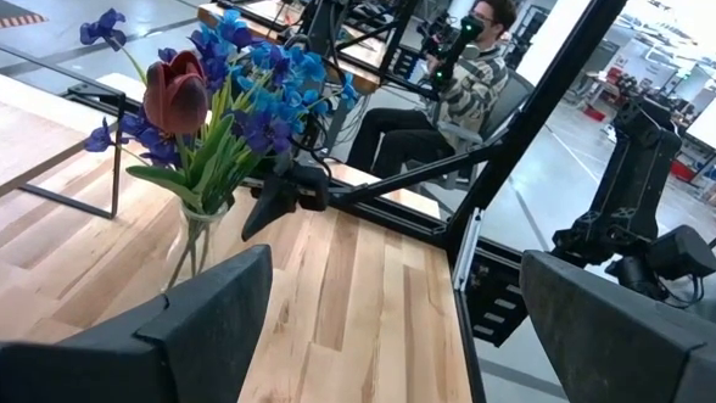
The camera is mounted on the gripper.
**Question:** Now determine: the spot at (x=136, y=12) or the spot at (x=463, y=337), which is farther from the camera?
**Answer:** spot at (x=136, y=12)

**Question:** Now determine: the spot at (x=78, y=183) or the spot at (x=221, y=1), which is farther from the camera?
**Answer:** spot at (x=221, y=1)

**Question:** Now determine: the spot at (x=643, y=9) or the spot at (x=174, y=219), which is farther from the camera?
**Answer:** spot at (x=643, y=9)

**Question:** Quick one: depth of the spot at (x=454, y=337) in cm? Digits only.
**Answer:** 59.1

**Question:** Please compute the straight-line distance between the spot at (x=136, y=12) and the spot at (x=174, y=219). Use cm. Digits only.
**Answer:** 384.7

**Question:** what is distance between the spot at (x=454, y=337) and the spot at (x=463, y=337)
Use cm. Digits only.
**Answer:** 1.7

